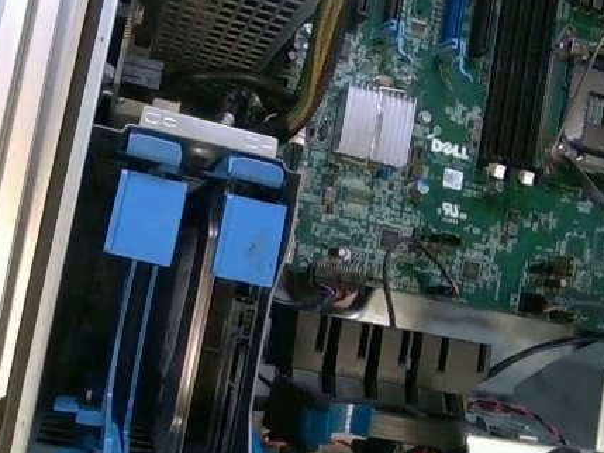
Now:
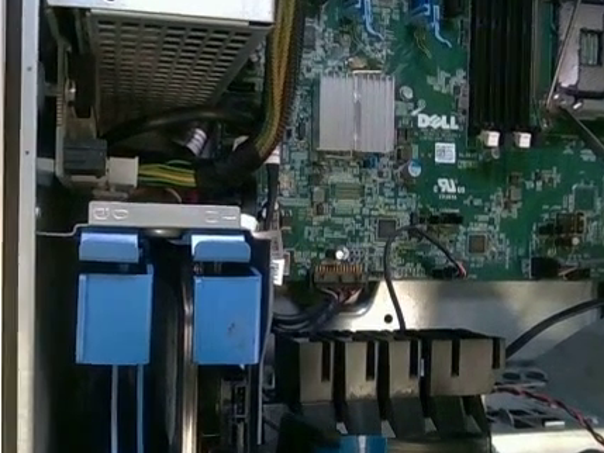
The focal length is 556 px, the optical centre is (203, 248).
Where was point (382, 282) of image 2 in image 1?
[378, 288]
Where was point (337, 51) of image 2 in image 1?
[367, 66]
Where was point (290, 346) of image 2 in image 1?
[289, 315]
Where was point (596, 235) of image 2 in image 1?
[582, 284]
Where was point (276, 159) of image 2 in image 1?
[301, 142]
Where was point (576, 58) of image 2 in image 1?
[582, 116]
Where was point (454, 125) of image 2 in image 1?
[464, 155]
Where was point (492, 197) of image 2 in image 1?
[490, 229]
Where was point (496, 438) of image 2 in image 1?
[471, 438]
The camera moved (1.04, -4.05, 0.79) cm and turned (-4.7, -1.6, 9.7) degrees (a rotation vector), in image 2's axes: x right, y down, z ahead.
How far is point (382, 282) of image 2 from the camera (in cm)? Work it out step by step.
Same point in image 1: (378, 288)
Lens distortion: small
Corrected for the turn = (378, 288) rotated by (4.7, 1.6, -9.7) degrees = (396, 211)
Shift in y = 211 - 282 = -71 px
Pixels from centre = 211 - 248 = -37 px
Depth = (focal length * move down - pixels from centre * move ahead) / shift = (556 * (-4.05) - (-37) * 0.79) / (-71) = (-2251.8 - (-29.23)) / (-71) = -2222.57 / (-71) = 31.3 cm
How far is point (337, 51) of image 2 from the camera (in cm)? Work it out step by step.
Same point in image 1: (367, 66)
Lens distortion: small
Corrected for the turn = (367, 66) rotated by (4.7, 1.6, -9.7) degrees = (351, -15)
Shift in y = -15 - 51 = -66 px
Pixels from centre = -15 - 248 = -263 px
Depth = (focal length * move down - pixels from centre * move ahead) / shift = (556 * (-4.05) - (-263) * 0.79) / (-66) = (-2251.8 - (-207.77)) / (-66) = -2044.03 / (-66) = 31.0 cm
